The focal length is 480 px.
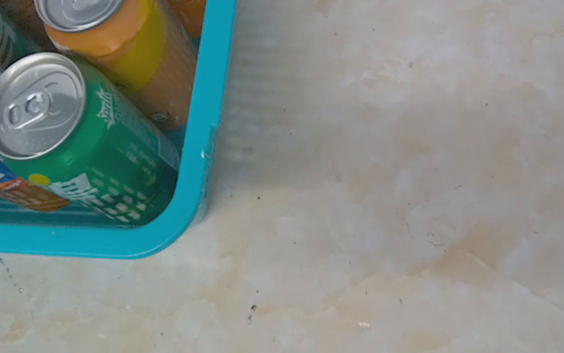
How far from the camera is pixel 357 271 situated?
0.301 meters

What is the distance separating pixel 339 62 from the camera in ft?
1.122

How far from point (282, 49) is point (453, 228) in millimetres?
170

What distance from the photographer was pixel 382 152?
12.50 inches

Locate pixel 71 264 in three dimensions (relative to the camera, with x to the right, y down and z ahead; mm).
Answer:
(-146, 57, 343)

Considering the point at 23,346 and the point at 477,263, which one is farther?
the point at 23,346

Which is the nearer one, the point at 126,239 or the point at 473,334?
the point at 126,239

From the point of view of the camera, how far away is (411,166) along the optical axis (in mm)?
311

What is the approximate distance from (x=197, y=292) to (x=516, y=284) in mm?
201

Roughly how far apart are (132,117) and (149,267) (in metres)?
0.108

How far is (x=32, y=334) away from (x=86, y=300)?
0.042 m

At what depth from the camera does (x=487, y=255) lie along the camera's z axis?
0.287 meters

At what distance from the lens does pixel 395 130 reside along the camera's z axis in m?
0.320

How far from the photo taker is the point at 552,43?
1.030ft

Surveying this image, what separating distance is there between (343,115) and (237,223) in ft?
0.330

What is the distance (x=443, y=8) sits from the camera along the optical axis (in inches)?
13.25

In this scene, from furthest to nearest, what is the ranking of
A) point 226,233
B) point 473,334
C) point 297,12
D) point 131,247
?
point 297,12 → point 226,233 → point 473,334 → point 131,247

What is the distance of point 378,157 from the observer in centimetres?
31.7

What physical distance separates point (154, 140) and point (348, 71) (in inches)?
5.64

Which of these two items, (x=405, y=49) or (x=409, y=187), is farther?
(x=405, y=49)

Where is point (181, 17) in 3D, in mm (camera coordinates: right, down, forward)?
(-68, -102, 329)

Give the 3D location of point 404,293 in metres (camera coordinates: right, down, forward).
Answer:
(0.077, 0.067, 0.291)

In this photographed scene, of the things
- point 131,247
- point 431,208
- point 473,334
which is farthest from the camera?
point 431,208
